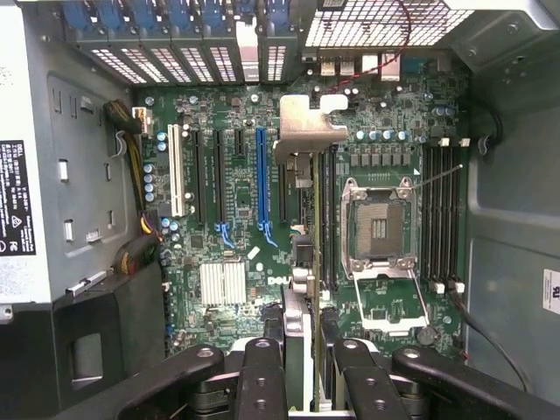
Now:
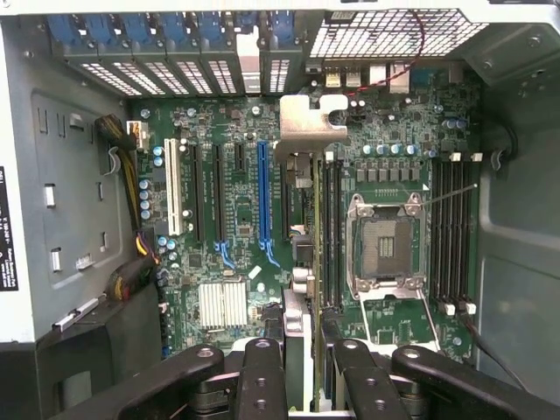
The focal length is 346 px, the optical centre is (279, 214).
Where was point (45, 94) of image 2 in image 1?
[59, 76]
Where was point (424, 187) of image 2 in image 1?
[415, 172]
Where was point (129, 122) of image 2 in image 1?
[134, 109]
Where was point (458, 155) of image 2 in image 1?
[446, 140]
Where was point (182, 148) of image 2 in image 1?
[184, 133]
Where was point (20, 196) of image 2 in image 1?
[38, 168]
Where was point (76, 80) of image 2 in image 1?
[86, 65]
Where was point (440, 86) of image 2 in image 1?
[430, 75]
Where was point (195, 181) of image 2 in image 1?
[197, 165]
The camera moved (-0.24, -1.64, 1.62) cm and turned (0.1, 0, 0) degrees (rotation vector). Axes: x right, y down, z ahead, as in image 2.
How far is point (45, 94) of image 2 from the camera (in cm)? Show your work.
Same point in image 1: (59, 76)
Lens distortion: small
With the camera's turn undone = (59, 76) rotated by (-0.1, 0, 0) degrees = (59, 77)
Shift in y = 77 − 94 = -17 px
Pixels from centre = 77 − 214 = -137 px
Depth = (focal length × move down − pixels from centre × move ahead) / shift = (346 × (-1.64) − (-137) × 1.62) / (-17) = (-567.44 − (-221.94)) / (-17) = -345.5 / (-17) = 20.3 cm
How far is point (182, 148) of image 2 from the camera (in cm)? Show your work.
Same point in image 1: (184, 133)
Lens distortion: small
With the camera's turn undone = (184, 133) rotated by (-0.1, 0, 0) degrees = (184, 134)
Shift in y = 134 − 148 = -14 px
Pixels from centre = 134 − 214 = -80 px
Depth = (focal length × move down − pixels from centre × move ahead) / shift = (346 × (-1.64) − (-80) × 1.62) / (-14) = (-567.44 − (-129.6)) / (-14) = -437.84 / (-14) = 31.3 cm
